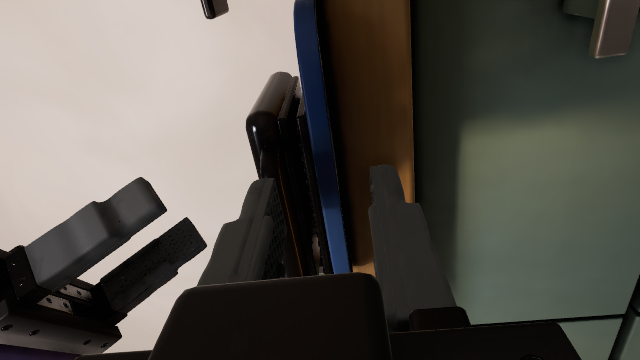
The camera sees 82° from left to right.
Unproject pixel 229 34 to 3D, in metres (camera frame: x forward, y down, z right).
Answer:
(0.736, -0.288, -0.179)

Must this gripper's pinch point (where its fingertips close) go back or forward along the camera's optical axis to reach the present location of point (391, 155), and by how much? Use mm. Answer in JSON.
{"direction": "forward", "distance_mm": 34}

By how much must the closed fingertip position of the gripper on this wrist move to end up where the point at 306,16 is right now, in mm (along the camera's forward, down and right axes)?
(-12, -72, -8)

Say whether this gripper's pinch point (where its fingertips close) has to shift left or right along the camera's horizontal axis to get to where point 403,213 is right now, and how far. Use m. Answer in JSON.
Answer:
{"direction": "right", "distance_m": 0.024}

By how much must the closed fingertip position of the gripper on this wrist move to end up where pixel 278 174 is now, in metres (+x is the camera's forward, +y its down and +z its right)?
(0.252, -0.015, -0.048)

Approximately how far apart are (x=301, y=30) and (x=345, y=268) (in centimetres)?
11.9

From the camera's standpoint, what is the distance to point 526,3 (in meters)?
0.182

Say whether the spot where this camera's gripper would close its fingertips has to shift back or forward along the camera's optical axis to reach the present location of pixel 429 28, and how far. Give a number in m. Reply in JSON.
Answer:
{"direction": "forward", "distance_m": 0.031}

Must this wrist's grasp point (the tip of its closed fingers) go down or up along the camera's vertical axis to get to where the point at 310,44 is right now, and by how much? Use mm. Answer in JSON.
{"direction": "up", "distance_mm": 61}

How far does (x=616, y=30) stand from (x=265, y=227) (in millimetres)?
164

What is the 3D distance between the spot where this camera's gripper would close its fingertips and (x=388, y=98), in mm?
59

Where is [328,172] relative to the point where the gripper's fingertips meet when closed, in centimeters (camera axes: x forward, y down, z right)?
(0.8, -1.2, 0.1)

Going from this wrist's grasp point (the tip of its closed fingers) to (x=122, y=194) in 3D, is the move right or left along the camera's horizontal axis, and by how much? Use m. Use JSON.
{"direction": "left", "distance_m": 0.122}

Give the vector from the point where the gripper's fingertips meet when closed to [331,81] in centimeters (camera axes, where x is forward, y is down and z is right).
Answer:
(1.7, -5.5, 0.3)

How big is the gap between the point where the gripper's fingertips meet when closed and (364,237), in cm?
7.0

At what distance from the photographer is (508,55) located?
19.5 cm

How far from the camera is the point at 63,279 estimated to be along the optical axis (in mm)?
207

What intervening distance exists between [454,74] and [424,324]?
0.516 ft

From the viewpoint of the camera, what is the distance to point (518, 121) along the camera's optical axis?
0.697 feet

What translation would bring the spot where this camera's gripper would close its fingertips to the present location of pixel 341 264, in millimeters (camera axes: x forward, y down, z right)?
(36, 36, 9)
